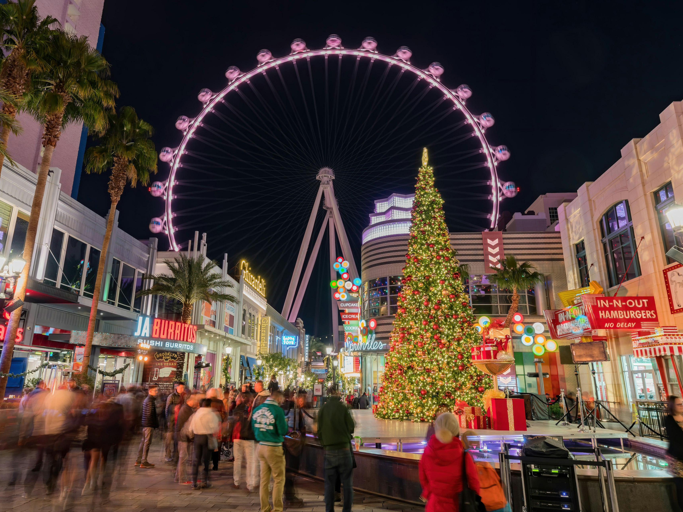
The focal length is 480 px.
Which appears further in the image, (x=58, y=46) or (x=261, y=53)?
(x=261, y=53)

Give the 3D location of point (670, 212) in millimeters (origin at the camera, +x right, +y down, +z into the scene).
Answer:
(7501, -1002, 11003)

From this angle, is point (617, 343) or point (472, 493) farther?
point (617, 343)

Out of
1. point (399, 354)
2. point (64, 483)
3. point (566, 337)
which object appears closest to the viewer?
point (64, 483)

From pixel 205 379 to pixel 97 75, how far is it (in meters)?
29.2

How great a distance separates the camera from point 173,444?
1236 cm

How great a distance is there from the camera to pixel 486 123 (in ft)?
114

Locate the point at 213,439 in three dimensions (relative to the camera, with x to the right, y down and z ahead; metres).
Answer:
(-2.52, 3.60, 9.37)

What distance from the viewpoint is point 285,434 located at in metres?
8.22

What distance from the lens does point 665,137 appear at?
19.9 meters

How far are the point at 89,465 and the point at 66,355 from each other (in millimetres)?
22233

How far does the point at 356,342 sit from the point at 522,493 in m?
32.4

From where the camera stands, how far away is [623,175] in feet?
76.9

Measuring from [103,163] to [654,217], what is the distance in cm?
2696

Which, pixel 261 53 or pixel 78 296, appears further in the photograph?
pixel 261 53

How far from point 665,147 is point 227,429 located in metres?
20.1

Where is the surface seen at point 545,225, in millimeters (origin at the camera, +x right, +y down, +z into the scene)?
(19810, -2972, 46777)

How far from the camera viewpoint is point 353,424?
7.15m

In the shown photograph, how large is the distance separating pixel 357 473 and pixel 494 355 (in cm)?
1092

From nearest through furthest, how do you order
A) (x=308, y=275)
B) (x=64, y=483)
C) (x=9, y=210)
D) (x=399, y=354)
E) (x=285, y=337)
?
(x=64, y=483)
(x=399, y=354)
(x=9, y=210)
(x=308, y=275)
(x=285, y=337)

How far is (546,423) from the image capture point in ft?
64.7

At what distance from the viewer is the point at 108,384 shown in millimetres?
26619

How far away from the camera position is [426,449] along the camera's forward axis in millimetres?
5075
